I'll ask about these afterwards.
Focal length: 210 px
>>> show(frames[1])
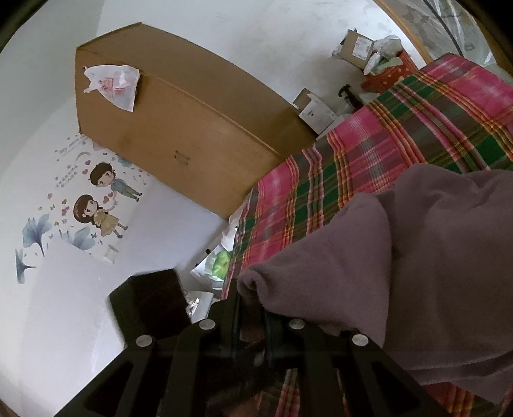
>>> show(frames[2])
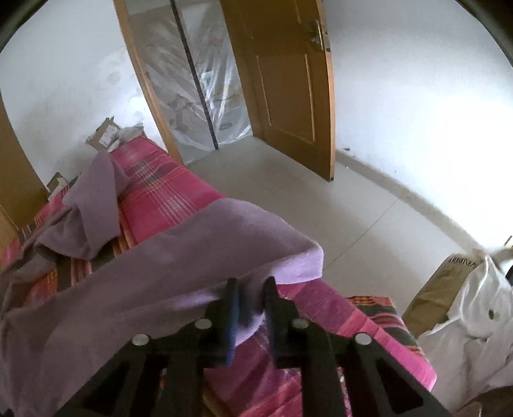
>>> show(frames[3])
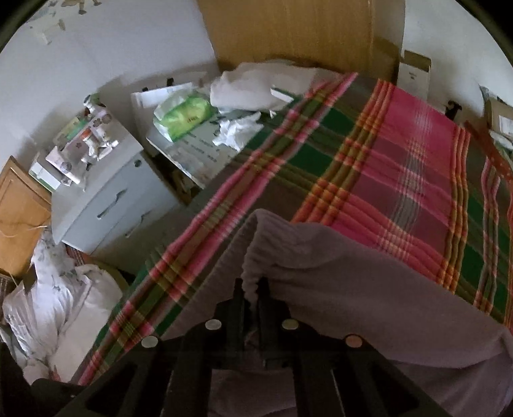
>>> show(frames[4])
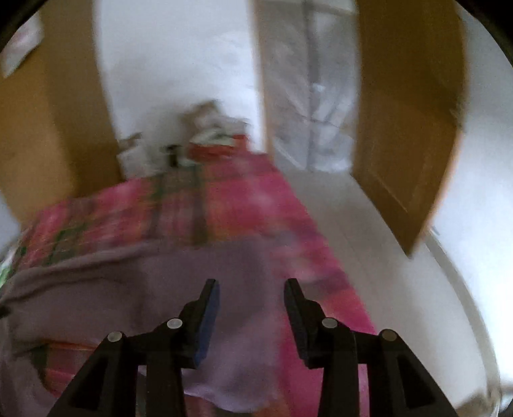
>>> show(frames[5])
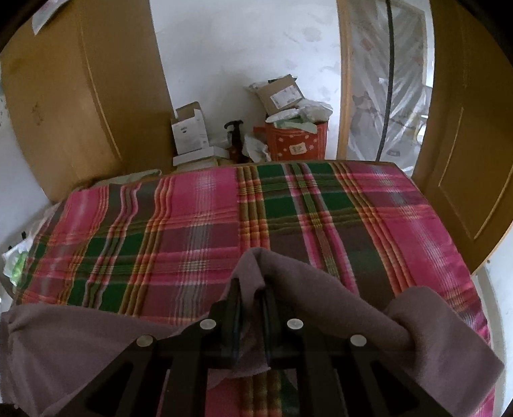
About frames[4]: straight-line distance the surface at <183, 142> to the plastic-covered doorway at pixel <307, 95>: 38.4 inches
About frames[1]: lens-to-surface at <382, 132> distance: 11.7 inches
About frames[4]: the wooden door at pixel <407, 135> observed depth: 34.7 inches
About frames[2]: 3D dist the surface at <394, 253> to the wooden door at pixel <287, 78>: 45.0 inches
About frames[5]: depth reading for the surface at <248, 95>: 38.4 inches
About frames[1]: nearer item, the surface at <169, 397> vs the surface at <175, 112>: The surface at <169, 397>
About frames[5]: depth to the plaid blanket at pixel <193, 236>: 8.6 inches
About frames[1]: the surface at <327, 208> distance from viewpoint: 13.1 inches
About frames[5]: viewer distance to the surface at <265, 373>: 4.4 inches
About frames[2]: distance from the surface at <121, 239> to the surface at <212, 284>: 5.3 inches
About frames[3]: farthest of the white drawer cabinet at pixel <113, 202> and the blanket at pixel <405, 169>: The white drawer cabinet
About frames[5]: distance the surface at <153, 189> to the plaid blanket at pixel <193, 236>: 4.9 inches
